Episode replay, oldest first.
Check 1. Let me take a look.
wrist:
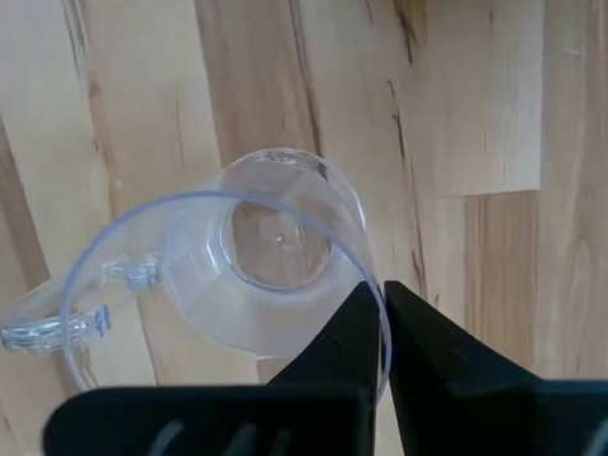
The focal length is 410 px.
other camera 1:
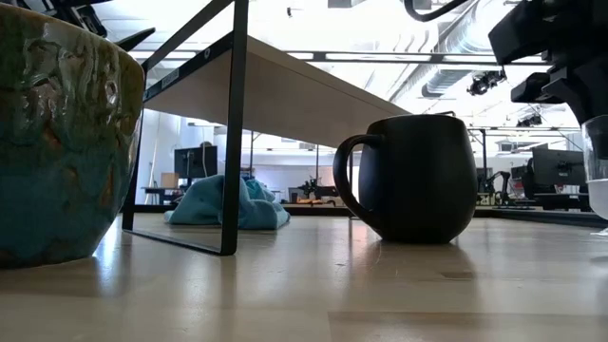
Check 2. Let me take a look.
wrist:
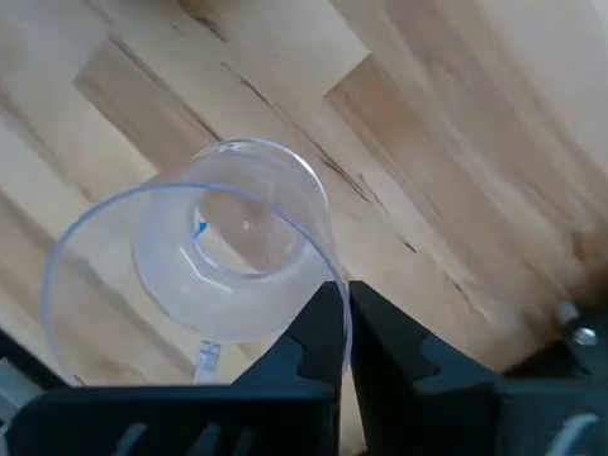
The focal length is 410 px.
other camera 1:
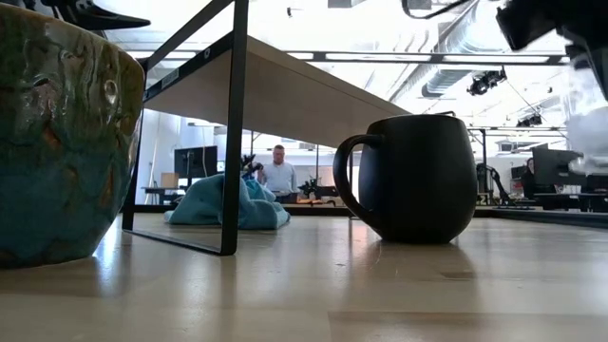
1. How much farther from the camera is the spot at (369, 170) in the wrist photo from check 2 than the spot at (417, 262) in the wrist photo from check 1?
5.0 centimetres
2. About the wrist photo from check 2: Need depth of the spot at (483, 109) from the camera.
20.8 centimetres
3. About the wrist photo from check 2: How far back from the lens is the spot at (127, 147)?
23.8 centimetres
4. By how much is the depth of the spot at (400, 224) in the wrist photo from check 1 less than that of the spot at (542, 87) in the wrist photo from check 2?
2.9 centimetres
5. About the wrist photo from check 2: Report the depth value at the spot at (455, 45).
20.0 centimetres
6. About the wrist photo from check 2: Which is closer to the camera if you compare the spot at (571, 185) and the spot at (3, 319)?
the spot at (571, 185)
